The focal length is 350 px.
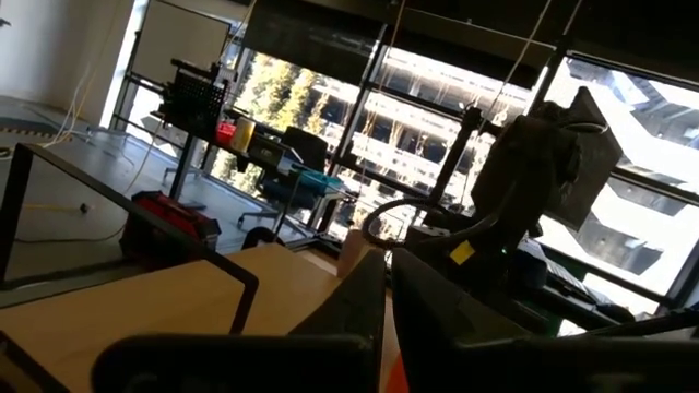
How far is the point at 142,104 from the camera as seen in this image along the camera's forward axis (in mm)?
3559

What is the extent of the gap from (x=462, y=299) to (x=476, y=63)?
3456mm

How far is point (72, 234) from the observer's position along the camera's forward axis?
2046 millimetres

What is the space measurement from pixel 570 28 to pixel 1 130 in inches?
183.78

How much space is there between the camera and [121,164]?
320.6 cm

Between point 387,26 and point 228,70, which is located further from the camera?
point 387,26

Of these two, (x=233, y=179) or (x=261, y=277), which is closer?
(x=261, y=277)

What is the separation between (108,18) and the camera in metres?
3.441

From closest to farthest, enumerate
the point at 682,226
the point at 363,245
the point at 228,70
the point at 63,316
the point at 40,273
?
the point at 63,316 → the point at 363,245 → the point at 40,273 → the point at 228,70 → the point at 682,226

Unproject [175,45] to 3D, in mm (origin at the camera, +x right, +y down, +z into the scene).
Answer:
(-1672, -1458, 3302)

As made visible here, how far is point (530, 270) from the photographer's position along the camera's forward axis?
3.632 feet

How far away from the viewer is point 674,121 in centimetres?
273.6

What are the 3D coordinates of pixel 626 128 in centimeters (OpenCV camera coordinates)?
(222.1, -58.3, 283.9)

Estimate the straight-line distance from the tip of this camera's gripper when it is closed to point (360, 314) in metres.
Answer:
0.046

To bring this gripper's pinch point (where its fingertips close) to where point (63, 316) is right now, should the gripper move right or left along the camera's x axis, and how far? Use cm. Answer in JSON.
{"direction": "left", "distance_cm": 24.9}

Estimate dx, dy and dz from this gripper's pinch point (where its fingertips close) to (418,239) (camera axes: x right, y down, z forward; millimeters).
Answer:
(56, 21, 245)

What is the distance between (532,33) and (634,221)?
1.788 m

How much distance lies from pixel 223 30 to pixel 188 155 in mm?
1219

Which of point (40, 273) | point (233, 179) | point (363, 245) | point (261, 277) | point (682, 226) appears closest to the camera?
point (261, 277)

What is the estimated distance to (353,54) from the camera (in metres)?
3.365

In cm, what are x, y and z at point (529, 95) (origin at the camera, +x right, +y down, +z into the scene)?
(151.7, -89.9, 302.2)

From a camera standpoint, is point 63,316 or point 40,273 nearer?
point 63,316

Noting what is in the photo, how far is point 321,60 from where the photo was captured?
345.0 cm

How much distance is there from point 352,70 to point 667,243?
3.090m

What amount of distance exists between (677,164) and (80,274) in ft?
13.468

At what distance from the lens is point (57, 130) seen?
10.645ft

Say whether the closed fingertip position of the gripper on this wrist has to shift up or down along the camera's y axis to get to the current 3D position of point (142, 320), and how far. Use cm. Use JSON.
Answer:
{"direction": "down", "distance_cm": 9.1}
